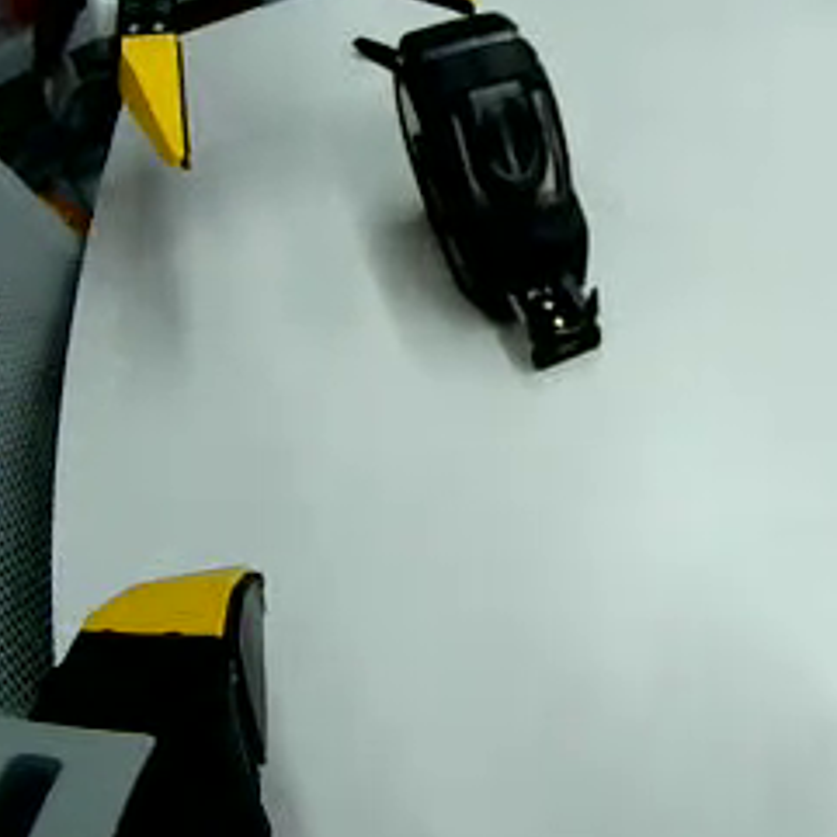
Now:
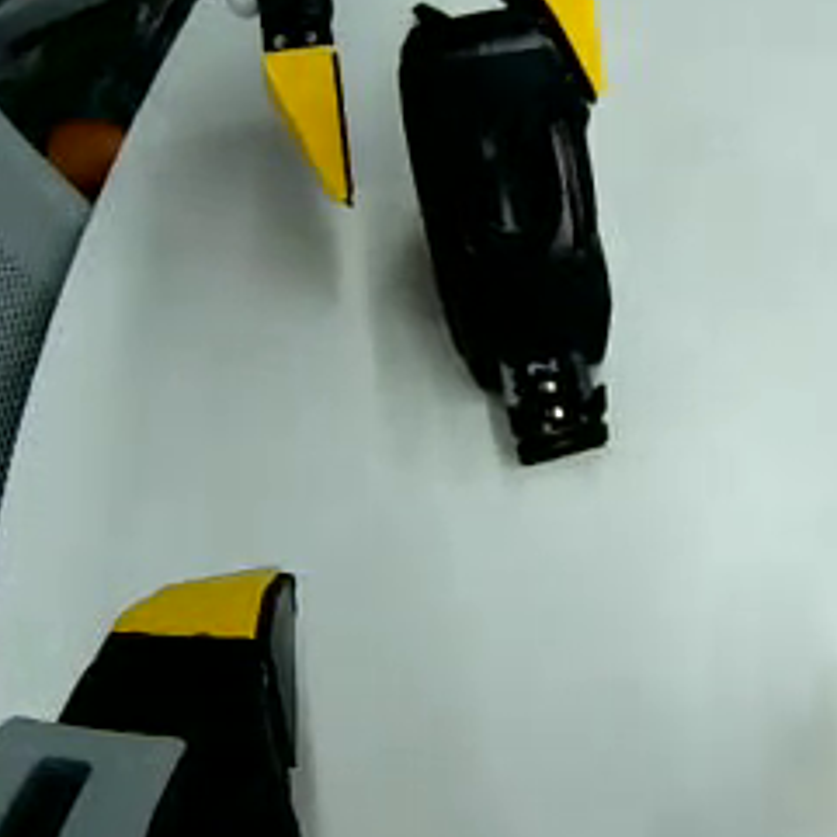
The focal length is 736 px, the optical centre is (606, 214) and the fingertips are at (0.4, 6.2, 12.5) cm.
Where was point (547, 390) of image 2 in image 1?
[546, 308]
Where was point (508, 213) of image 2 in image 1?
[512, 157]
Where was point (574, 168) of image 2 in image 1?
[552, 128]
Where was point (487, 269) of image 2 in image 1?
[489, 214]
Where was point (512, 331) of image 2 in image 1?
[511, 269]
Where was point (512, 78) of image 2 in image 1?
[493, 63]
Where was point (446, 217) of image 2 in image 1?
[447, 180]
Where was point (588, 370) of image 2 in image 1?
[578, 288]
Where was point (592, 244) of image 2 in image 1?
[568, 189]
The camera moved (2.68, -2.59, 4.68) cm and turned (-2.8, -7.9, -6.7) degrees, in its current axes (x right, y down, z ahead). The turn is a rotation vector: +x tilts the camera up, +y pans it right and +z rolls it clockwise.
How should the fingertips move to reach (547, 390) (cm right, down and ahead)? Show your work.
In image 1: (546, 308)
Lens distortion: small
Without the rotation = (546, 308) rotated by (2.8, 7.9, 6.7) degrees = (639, 270)
Parallax in y = 270 - 390 = -120 px
Pixels from centre = 270 - 214 = 56 px
Depth = (focal length · move down - pixels from centre · move ahead) / parallax = (736 · (-2.59) - 56 · 4.68) / (-120) = (-1906.24 - 262.08) / (-120) = -2168.32 / (-120) = 18.1 cm
Right of the camera = (x - centre x) · depth / focal length = (547 - 606) · 18.1 / 736 = -1.5 cm
Down from the camera = (y - centre y) · depth / focal length = (390 - 214) · 18.1 / 736 = 4.3 cm
From the fingertips = (right, down, depth) - fingertips = (-1.5, 4.3, 18.1) - (0.4, 6.2, 12.5) = (-1.9, -1.9, 5.6) cm
Between the fingers? no
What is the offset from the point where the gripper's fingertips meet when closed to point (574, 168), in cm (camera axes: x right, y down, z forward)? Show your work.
In image 1: (552, 128)
Lens distortion: small
Without the rotation = (552, 128) rotated by (2.8, 7.9, 6.7) degrees = (666, 91)
Parallax in x = 666 - 574 = 92 px
Pixels from centre = 666 - 606 = 60 px
Depth = (focal length · move right - pixels from centre · move ahead) / parallax = (736 · 2.68 - 60 · 4.68) / 92 = (1972.48 - 280.8) / 92 = 1691.68 / 92 = 18.4 cm
Right of the camera = (x - centre x) · depth / focal length = (574 - 606) · 18.4 / 736 = -0.8 cm
Down from the camera = (y - centre y) · depth / focal length = (168 - 214) · 18.4 / 736 = -1.1 cm
From the fingertips = (right, down, depth) - fingertips = (-0.8, -1.1, 18.4) - (0.4, 6.2, 12.5) = (-1.2, -7.3, 5.9) cm
Between the fingers? no
